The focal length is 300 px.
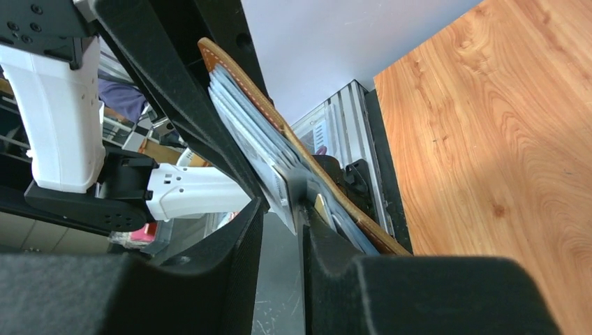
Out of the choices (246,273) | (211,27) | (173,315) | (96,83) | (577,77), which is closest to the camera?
(173,315)

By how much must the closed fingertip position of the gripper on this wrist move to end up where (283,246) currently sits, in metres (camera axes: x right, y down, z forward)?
(-0.013, 0.144, 0.458)

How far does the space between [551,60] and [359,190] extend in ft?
0.978

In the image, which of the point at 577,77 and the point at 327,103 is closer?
the point at 577,77

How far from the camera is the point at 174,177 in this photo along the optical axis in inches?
15.22

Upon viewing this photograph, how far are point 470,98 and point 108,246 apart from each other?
411.6 centimetres

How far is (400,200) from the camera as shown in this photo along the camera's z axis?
0.471 metres

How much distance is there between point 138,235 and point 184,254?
140.44 inches

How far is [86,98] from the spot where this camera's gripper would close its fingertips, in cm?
22.9

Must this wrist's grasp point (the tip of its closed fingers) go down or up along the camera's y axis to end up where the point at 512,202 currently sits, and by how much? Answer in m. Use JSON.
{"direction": "down", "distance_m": 0.022}

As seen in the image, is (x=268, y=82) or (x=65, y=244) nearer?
(x=268, y=82)

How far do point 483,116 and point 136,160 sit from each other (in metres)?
0.470

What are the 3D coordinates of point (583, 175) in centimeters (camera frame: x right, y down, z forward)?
(29.9, 1.0, 30.7)

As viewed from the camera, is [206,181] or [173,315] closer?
[173,315]

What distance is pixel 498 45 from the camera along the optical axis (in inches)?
17.15

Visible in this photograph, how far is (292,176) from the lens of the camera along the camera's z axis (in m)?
0.124

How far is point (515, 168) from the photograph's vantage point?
355 mm

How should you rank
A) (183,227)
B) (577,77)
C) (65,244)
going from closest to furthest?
(577,77), (183,227), (65,244)

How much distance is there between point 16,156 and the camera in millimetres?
3630

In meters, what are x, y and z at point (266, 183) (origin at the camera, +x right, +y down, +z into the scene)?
(-0.013, 0.009, 0.148)

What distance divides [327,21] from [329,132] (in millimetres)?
216

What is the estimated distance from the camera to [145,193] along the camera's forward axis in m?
0.369

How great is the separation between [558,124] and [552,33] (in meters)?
0.135

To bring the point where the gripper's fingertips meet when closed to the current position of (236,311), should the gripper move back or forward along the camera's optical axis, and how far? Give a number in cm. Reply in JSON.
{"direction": "back", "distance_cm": 7.5}

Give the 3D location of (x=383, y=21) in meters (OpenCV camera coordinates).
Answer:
(0.165, -0.264, 0.547)

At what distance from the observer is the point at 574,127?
0.328m

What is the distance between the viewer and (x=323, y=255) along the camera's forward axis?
0.077m
